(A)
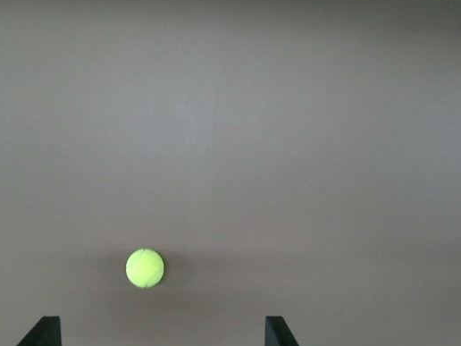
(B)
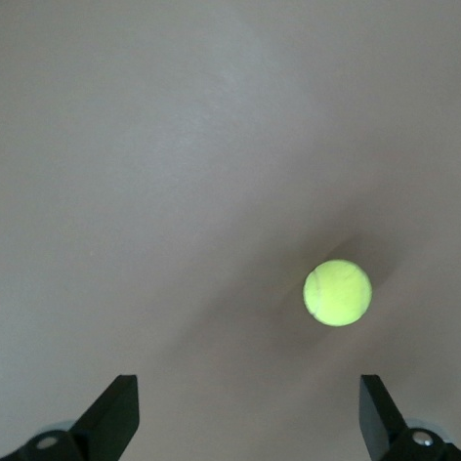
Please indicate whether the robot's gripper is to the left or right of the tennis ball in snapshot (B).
left
